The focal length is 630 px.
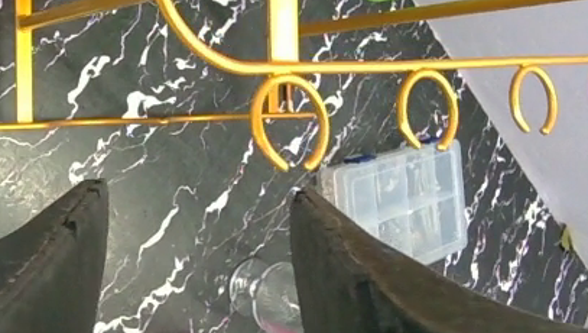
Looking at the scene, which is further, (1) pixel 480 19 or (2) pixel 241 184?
(1) pixel 480 19

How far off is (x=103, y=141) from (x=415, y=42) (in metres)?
0.429

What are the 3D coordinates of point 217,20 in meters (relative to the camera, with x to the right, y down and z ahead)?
(-0.074, -0.138, 0.585)

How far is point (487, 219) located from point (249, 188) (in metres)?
0.419

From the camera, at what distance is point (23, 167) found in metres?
0.471

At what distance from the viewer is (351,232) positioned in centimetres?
11.2

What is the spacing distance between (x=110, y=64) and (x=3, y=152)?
0.117 meters

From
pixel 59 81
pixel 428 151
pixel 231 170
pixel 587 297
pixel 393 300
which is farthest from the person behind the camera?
pixel 587 297

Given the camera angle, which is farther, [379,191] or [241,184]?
[379,191]

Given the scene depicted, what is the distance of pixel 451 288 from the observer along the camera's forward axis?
3.57 inches

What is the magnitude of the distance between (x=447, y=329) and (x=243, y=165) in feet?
1.810

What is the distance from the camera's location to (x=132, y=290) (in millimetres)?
545

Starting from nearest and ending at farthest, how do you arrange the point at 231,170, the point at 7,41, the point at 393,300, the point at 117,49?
the point at 393,300, the point at 7,41, the point at 117,49, the point at 231,170

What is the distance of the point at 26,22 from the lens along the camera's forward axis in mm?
404

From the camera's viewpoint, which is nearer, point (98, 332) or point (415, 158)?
point (98, 332)

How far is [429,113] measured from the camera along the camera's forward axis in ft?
2.645

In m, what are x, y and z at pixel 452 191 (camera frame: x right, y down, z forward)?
(0.186, 0.029, 0.784)

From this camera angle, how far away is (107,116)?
1.693ft

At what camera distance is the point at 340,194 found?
2.161 ft

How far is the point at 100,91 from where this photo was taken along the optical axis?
51.0 centimetres

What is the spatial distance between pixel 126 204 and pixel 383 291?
476mm

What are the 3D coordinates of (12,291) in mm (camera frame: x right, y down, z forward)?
(-37, 17, 80)

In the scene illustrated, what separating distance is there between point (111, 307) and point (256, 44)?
0.932 ft
